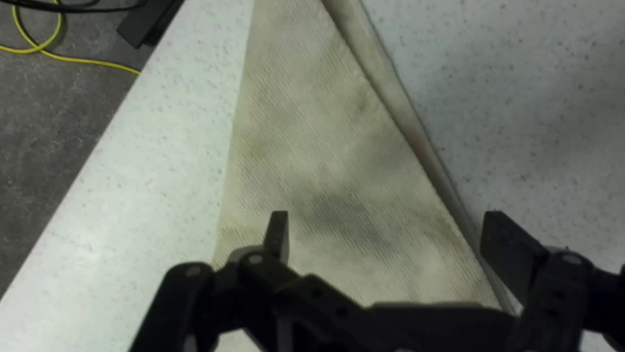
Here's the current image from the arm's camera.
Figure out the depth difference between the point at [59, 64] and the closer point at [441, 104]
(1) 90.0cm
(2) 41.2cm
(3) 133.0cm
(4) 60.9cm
1
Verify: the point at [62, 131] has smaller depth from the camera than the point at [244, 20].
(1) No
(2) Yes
1
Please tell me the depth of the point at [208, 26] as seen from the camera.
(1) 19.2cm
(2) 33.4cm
1
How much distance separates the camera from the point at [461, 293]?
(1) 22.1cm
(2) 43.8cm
1
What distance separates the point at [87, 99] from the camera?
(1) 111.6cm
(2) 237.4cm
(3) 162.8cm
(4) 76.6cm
1
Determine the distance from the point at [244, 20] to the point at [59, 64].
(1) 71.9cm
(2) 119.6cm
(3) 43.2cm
2
